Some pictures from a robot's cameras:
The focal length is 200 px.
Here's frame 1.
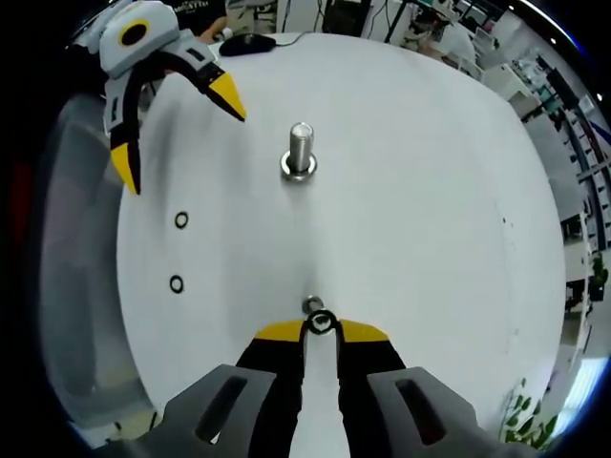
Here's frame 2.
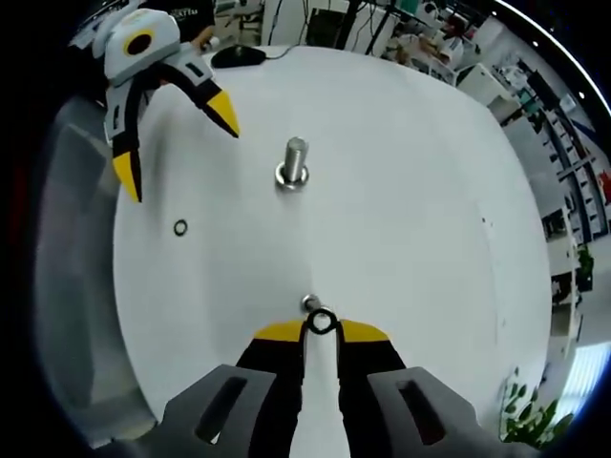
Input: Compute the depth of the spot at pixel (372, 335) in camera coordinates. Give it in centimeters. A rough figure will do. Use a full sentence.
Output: Along the camera's viewing axis, the spot at pixel (372, 335) is 8 centimetres out.
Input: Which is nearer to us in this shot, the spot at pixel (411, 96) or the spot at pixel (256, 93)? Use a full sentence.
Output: Between the spot at pixel (411, 96) and the spot at pixel (256, 93), the one that comes first in depth is the spot at pixel (256, 93).
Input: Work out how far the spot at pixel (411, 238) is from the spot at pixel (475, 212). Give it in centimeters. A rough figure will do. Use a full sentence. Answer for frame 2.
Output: The distance of the spot at pixel (411, 238) from the spot at pixel (475, 212) is about 18 centimetres.
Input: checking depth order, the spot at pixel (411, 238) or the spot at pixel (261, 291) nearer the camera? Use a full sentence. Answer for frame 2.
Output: When the spot at pixel (411, 238) and the spot at pixel (261, 291) are compared by distance to the camera, the closer is the spot at pixel (261, 291).
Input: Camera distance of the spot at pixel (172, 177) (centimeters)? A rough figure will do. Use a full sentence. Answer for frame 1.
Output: Along the camera's viewing axis, the spot at pixel (172, 177) is 19 centimetres out.
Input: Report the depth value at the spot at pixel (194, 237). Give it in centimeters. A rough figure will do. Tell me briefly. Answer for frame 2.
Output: The depth of the spot at pixel (194, 237) is 19 centimetres.
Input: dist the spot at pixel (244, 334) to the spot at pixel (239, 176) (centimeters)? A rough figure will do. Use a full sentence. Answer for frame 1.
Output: Measured in 3D, the distance from the spot at pixel (244, 334) to the spot at pixel (239, 176) is 16 centimetres.
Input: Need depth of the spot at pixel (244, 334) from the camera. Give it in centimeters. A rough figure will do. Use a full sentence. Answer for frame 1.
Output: The range from the camera to the spot at pixel (244, 334) is 17 centimetres.
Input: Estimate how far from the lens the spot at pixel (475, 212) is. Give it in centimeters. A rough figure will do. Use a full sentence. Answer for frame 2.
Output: The range from the camera to the spot at pixel (475, 212) is 28 centimetres.
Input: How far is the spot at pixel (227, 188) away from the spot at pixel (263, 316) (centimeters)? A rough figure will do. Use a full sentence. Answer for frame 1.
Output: Measured point to point, the spot at pixel (227, 188) and the spot at pixel (263, 316) are 13 centimetres apart.
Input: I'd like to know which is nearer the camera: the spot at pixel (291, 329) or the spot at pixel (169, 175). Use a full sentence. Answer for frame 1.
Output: Between the spot at pixel (291, 329) and the spot at pixel (169, 175), the one closer to the camera is the spot at pixel (291, 329).
